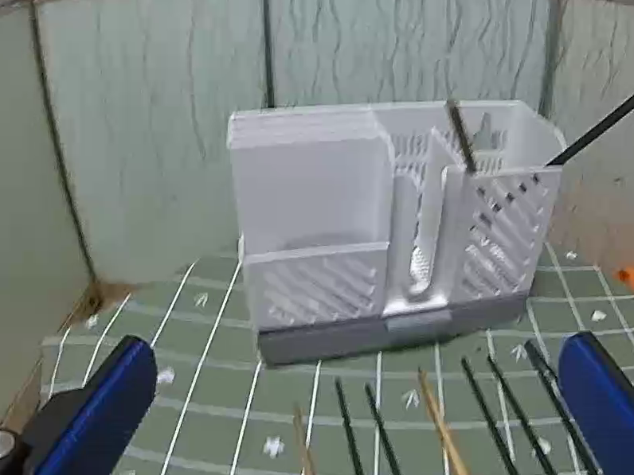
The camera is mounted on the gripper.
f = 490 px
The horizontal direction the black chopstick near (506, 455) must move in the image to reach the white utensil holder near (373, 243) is left.
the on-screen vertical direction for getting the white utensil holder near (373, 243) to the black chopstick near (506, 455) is down
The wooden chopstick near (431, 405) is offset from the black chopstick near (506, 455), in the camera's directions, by 1.9 inches left, 1.0 inches up and 1.7 inches forward.
